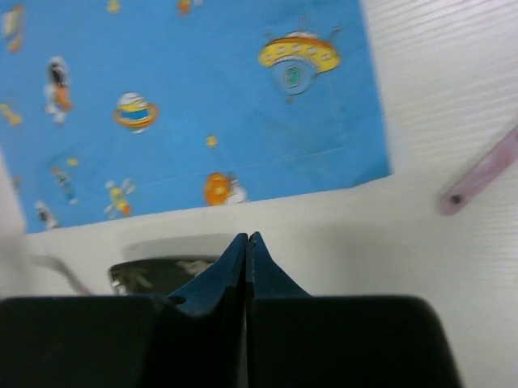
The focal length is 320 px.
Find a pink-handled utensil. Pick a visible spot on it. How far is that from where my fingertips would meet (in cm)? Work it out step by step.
Where the fingertips would meet: at (249, 237), depth ≈ 14.9 cm
Pink-handled utensil: at (481, 178), depth ≈ 17.8 cm
Ahead = object depth − fingertip depth = 17.8 − 14.9 = 2.9 cm
Right of the fingertips ≈ 13.0 cm
Down from the fingertips ≈ -2.9 cm
Total distance = √(ahead² + right² + down²) = √(2.9² + 13.0² + (-2.9)²) = 13.6 cm
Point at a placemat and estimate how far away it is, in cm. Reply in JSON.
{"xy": [202, 105], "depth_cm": 26.4}
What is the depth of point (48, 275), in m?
0.53
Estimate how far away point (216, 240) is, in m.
0.30
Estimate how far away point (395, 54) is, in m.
0.18
